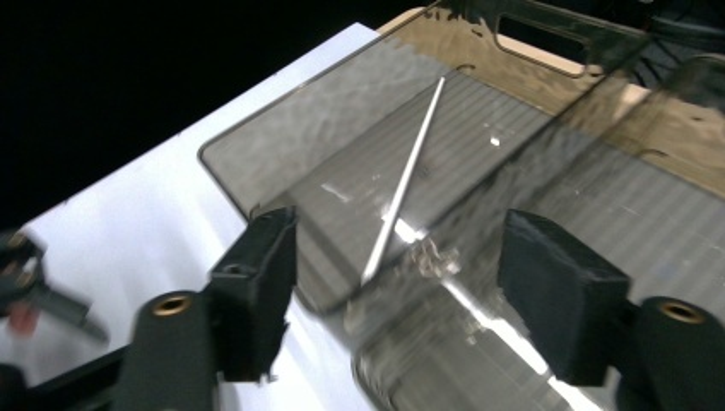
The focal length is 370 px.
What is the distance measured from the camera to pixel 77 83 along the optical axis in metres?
0.46

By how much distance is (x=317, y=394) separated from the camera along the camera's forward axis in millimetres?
218

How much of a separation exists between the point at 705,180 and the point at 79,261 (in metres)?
0.48

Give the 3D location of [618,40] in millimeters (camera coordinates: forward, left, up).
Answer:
(241, -168, 108)

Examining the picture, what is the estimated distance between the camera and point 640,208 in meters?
0.24

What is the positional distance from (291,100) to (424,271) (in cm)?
16.1

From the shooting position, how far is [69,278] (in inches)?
12.25

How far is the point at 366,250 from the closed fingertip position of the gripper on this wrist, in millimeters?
156

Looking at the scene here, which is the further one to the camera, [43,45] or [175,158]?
[43,45]

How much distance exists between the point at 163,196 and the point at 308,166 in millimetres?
145

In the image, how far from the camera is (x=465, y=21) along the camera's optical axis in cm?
32.9

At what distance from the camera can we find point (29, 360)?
0.27 meters

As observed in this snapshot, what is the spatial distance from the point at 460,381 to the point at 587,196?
0.502 ft

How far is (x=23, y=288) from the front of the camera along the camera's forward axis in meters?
0.18

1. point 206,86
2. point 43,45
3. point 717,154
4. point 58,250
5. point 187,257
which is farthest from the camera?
point 206,86

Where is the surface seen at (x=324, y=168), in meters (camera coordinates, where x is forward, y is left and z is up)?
(0.323, 0.033, 0.032)

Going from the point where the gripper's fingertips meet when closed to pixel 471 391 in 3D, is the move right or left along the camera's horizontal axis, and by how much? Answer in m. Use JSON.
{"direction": "right", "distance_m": 0.051}

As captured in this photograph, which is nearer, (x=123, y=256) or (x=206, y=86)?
(x=123, y=256)

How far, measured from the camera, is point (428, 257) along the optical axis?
0.19 metres

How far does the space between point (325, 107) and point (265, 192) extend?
0.09 metres

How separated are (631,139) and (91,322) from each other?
0.35 m

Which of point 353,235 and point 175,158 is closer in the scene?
point 353,235

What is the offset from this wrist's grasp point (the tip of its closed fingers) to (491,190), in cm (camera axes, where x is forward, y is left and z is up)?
(8.7, -6.1, 1.4)

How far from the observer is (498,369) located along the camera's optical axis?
0.20m

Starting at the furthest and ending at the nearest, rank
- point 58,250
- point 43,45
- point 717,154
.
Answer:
point 43,45 → point 58,250 → point 717,154

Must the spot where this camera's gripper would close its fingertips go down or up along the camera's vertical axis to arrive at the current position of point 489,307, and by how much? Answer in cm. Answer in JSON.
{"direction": "down", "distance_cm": 5.5}

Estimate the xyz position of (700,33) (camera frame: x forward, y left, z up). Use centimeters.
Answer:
(121.3, -110.7, 56.3)
